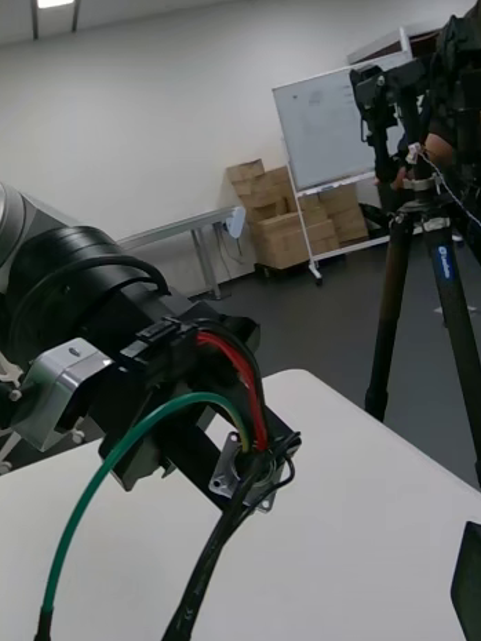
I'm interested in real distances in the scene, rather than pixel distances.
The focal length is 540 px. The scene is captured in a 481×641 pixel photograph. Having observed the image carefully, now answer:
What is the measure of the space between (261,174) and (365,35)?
2.01 metres

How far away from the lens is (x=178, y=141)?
5349 millimetres

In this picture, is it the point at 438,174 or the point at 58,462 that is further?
the point at 58,462

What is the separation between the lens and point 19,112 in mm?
4957

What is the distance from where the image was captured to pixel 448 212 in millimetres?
1008

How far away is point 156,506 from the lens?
0.86m

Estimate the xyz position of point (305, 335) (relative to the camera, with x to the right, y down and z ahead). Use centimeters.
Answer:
(44.3, 9.7, 377.6)

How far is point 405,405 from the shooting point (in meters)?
2.57

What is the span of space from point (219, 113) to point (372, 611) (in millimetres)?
5424

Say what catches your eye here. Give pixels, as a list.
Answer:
- wire harness [192, 600]

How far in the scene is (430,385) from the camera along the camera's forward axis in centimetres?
269.0

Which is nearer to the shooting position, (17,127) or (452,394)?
(452,394)

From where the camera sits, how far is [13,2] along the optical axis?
13.319ft

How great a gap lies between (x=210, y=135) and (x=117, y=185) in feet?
3.52

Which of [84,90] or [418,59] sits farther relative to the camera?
[84,90]

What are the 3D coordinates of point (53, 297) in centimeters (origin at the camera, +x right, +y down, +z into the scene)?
(-11.0, -1.4, 31.5)

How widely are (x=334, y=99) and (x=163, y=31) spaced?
6.288ft

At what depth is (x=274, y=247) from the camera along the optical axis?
17.145 feet
